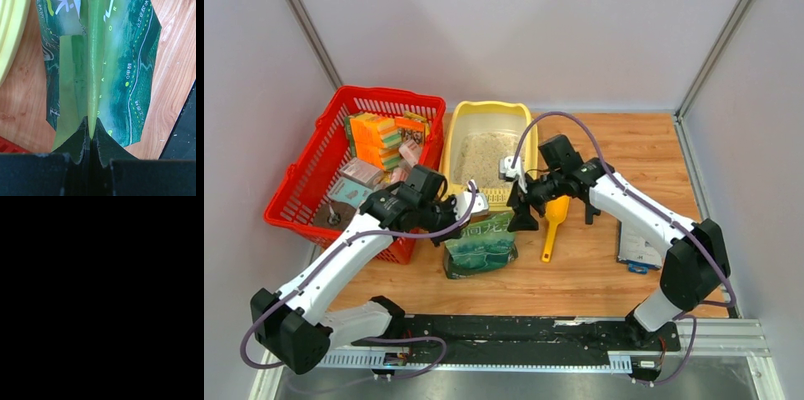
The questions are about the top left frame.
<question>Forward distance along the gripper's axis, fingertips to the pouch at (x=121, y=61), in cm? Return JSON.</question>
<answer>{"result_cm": 4.4}</answer>
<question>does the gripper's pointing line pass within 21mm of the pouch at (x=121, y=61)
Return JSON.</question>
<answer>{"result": false}</answer>
